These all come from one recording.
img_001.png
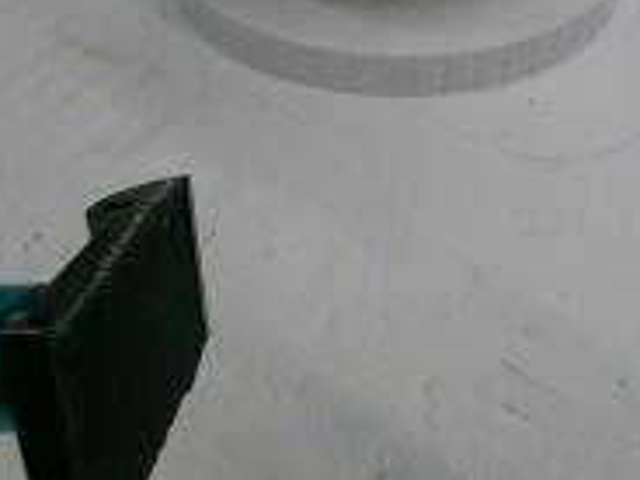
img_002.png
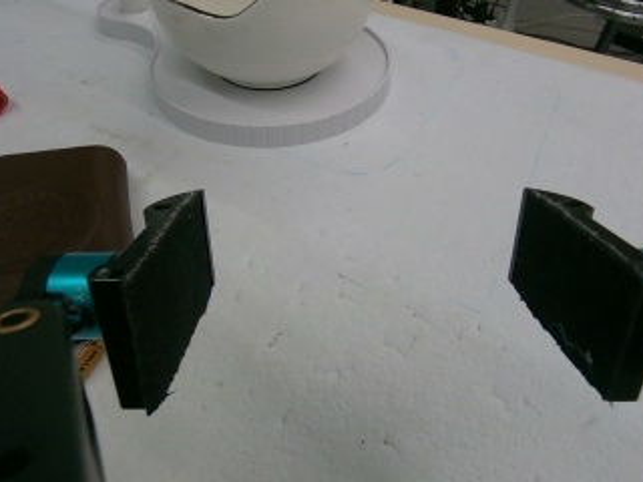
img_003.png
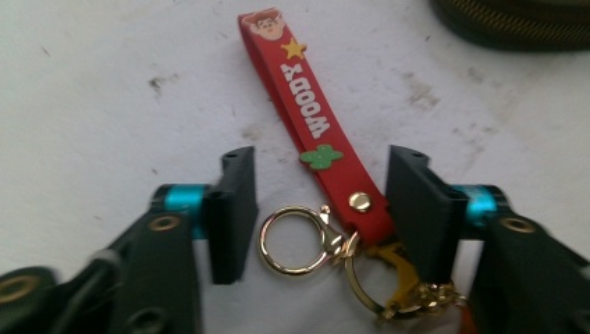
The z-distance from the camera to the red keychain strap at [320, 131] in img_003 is 113 millimetres.
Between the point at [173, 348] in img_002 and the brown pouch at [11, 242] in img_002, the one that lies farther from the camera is the brown pouch at [11, 242] in img_002.
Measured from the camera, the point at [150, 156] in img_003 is 118 millimetres away.
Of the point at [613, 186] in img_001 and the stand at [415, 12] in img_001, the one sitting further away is the stand at [415, 12] in img_001.
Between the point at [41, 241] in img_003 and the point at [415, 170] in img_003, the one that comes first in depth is the point at [415, 170] in img_003.
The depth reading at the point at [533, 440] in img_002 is 155 millimetres.
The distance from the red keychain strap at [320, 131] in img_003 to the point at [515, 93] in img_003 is 94 millimetres.
